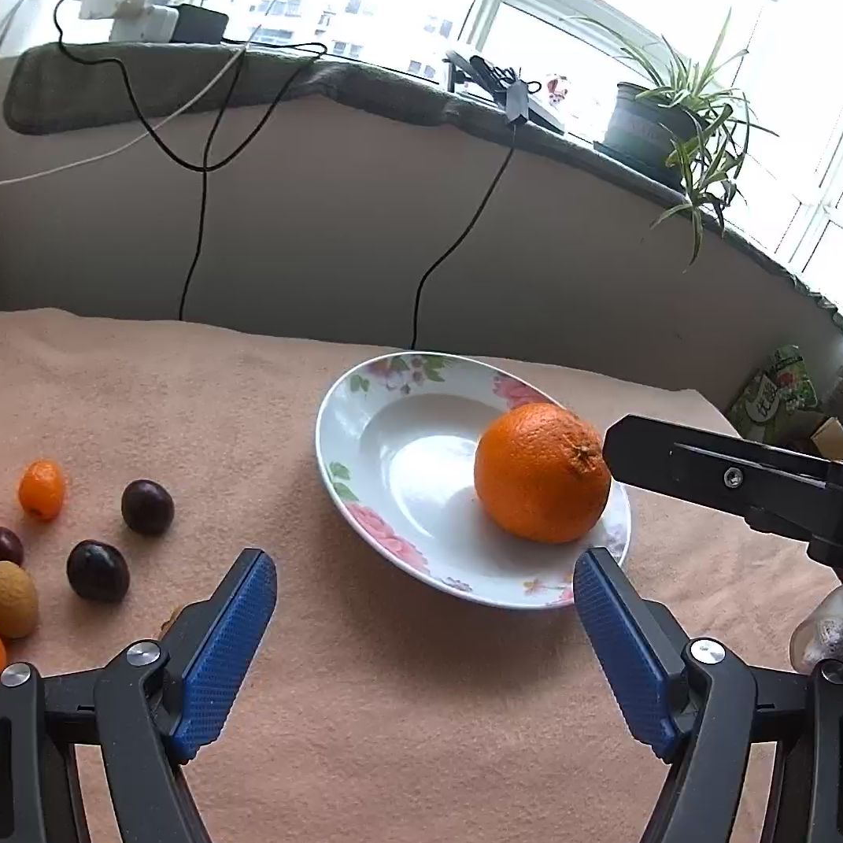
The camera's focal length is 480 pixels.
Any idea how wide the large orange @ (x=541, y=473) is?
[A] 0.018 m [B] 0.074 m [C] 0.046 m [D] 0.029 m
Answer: [B]
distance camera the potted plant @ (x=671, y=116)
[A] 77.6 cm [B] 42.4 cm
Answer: [B]
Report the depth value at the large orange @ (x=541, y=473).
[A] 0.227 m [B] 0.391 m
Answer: [A]
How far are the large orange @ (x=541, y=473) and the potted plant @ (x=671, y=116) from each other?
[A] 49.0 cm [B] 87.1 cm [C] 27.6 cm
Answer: [A]
